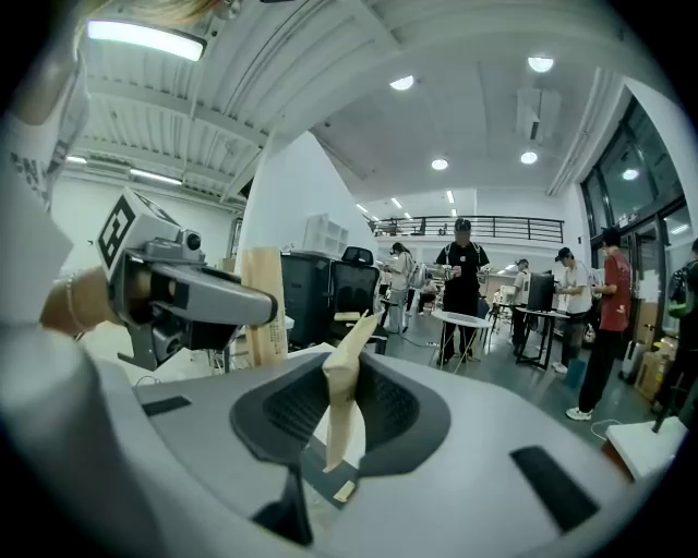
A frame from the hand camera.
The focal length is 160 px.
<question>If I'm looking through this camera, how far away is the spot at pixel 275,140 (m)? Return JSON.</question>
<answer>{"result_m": 1.46}</answer>
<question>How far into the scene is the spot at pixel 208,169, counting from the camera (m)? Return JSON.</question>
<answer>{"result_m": 2.30}</answer>
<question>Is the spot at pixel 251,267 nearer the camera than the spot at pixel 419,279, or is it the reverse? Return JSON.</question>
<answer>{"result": "spot at pixel 251,267"}</answer>
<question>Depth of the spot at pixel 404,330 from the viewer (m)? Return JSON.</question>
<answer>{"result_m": 2.75}</answer>
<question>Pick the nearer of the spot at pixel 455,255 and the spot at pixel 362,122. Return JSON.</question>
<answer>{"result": "spot at pixel 455,255"}</answer>
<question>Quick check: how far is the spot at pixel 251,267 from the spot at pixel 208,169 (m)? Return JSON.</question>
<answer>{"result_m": 3.98}</answer>
